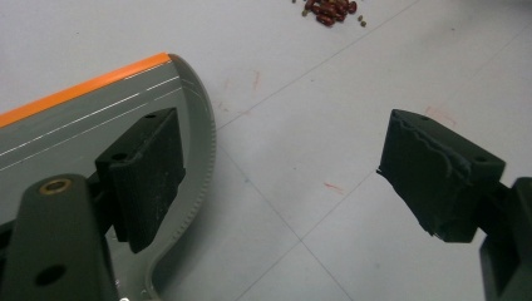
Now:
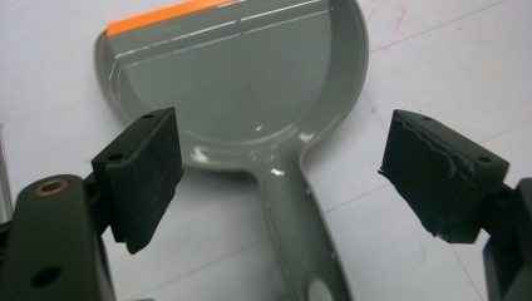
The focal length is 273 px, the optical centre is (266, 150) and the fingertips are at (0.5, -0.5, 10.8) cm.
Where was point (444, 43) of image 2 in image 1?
[301, 96]
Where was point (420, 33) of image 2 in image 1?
[277, 91]
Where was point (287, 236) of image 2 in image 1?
out of view
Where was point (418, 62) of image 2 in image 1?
[281, 119]
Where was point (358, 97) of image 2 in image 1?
[211, 174]
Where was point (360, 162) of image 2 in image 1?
[243, 245]
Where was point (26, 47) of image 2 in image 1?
out of view
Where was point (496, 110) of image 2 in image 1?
[363, 149]
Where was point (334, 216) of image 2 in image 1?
out of view
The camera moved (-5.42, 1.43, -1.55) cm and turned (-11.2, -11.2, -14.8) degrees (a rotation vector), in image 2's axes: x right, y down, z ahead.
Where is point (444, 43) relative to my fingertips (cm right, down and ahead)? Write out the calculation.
In image 1: (301, 96)
Lens distortion: small
With the camera's turn undone = (301, 96) rotated by (11.2, 11.2, 14.8) degrees = (383, 53)
Disparity in x = 383 - 444 = -61 px
Pixels from centre = 383 - 266 = 117 px
Depth = (focal length * move right - pixels from centre * move ahead) / disparity = (273 * (-5.42) - 117 * (-1.55)) / (-61) = (-1479.66 - (-181.35)) / (-61) = -1298.31 / (-61) = 21.3 cm
Right of the camera: about 14.1 cm
Down from the camera: about -8.5 cm
From the fingertips = (right, down, depth) - fingertips = (14.1, -8.5, 21.3) - (0.5, -0.5, 10.8) = (13.6, -8.0, 10.5) cm
If I closed now, would that point be between the fingertips? no
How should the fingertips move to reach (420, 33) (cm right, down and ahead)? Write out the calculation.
In image 1: (277, 91)
Lens distortion: small
With the camera's turn undone = (277, 91) rotated by (11.2, 11.2, 14.8) degrees = (357, 42)
Disparity in x = 357 - 420 = -63 px
Pixels from centre = 357 - 266 = 91 px
Depth = (focal length * move right - pixels from centre * move ahead) / disparity = (273 * (-5.42) - 91 * (-1.55)) / (-63) = (-1479.66 - (-141.05)) / (-63) = -1338.61 / (-63) = 21.2 cm
Right of the camera: about 12.1 cm
Down from the camera: about -9.3 cm
From the fingertips = (right, down, depth) - fingertips = (12.1, -9.3, 21.2) - (0.5, -0.5, 10.8) = (11.6, -8.8, 10.4) cm
If I closed now, would that point be between the fingertips? no
